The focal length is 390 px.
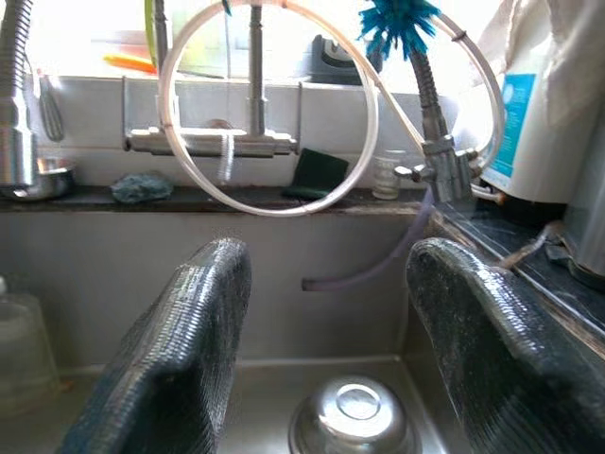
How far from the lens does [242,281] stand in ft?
0.31

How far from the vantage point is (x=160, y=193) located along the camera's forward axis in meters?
0.42

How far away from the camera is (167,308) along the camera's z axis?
0.208 feet

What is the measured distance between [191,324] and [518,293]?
58mm

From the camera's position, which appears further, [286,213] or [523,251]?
[286,213]

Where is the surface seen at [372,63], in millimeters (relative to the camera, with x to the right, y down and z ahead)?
(79, -191, 442)

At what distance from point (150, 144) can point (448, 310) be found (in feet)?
1.28

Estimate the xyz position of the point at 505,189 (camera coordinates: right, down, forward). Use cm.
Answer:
(21.5, -3.9, 40.4)

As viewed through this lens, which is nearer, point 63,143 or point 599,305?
point 599,305

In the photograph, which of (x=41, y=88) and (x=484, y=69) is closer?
(x=484, y=69)

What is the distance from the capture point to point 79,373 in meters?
0.47

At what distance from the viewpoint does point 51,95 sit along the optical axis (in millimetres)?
418

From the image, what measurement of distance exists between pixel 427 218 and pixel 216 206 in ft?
0.80

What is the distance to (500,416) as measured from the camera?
0.06 m

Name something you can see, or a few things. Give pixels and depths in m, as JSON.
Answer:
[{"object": "small upturned bowl", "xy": [353, 422], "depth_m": 0.388}]

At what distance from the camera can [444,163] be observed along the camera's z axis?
30.3 cm

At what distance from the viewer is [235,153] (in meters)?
0.42

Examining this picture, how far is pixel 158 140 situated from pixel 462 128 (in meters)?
0.35
